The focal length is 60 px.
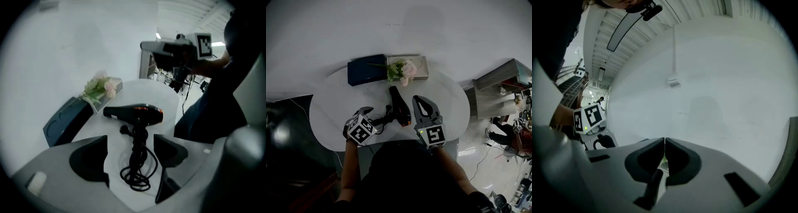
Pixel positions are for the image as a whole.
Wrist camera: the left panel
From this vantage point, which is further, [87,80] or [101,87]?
[87,80]

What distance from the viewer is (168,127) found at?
271 mm

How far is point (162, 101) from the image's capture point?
40.4 cm

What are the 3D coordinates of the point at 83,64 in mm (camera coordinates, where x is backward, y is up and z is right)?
(-261, 235, -276)

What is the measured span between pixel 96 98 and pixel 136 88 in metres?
0.318

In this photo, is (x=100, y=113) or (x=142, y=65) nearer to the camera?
(x=100, y=113)

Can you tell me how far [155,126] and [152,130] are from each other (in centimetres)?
3.0

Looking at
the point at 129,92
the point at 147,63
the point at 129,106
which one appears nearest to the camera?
the point at 129,106

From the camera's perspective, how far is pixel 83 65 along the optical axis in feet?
0.876

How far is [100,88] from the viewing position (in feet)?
0.889

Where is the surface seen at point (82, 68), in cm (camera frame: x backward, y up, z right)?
(-26.4, 21.1, -28.5)

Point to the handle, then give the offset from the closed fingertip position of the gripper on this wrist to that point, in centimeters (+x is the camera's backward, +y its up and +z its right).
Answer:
(139, 132), offset (-9.2, -4.0, 1.5)

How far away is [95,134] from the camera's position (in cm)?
22.7

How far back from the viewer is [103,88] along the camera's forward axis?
275 mm

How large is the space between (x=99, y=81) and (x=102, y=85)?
0.024 meters

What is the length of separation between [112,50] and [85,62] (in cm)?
24.4

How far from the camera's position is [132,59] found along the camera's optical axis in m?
0.659

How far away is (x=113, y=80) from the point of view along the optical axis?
0.403 meters
